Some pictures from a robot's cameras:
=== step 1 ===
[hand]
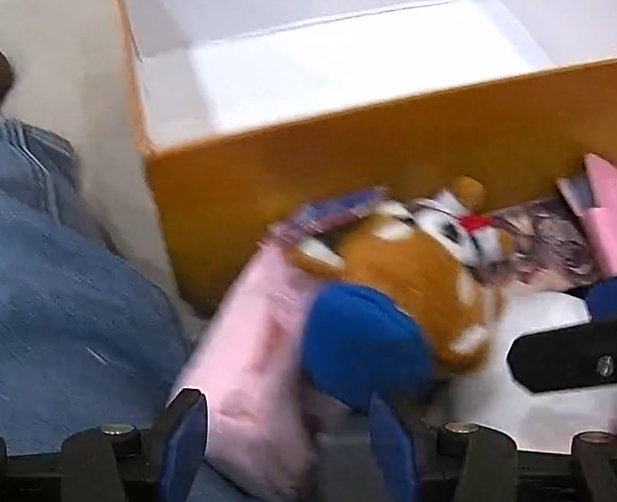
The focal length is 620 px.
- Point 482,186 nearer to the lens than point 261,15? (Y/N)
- Y
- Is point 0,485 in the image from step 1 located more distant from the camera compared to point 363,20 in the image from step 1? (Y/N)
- N
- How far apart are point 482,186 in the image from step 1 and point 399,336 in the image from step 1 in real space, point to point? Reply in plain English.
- Taking depth into account, point 482,186 in the image from step 1 and point 399,336 in the image from step 1 are 0.147 meters apart.
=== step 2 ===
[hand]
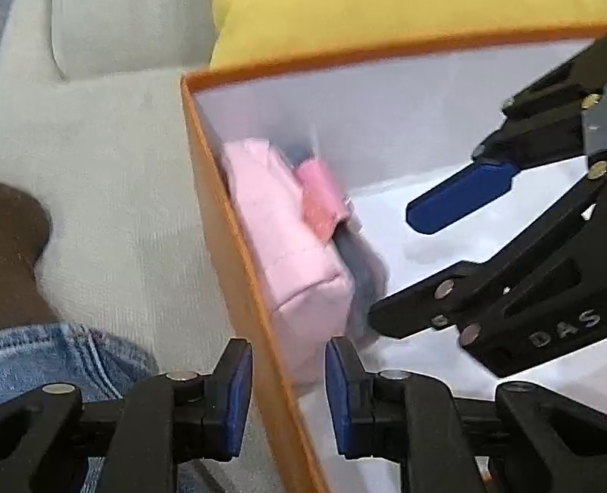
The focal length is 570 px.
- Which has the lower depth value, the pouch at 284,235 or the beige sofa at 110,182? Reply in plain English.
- Of the two, the pouch at 284,235 and the beige sofa at 110,182, the one nearest the camera is the pouch.
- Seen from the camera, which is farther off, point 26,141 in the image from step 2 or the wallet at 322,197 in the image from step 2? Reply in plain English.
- Given point 26,141 in the image from step 2 and the wallet at 322,197 in the image from step 2, the farther one from the lens is point 26,141 in the image from step 2.
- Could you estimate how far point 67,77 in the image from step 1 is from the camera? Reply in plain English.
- Point 67,77 in the image from step 1 has a depth from the camera of 0.467 meters.
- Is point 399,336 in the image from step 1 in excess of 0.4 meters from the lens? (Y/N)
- N
